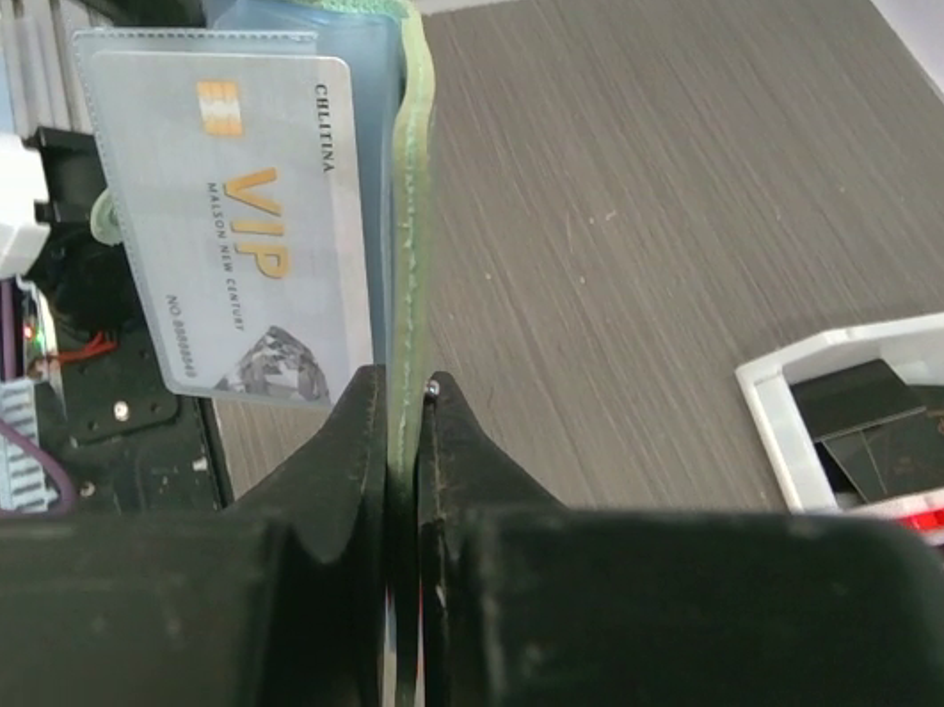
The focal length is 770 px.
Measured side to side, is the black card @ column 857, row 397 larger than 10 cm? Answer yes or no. no
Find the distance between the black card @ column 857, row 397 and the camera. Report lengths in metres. 0.533 m
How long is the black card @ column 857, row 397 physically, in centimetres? 7.7 cm
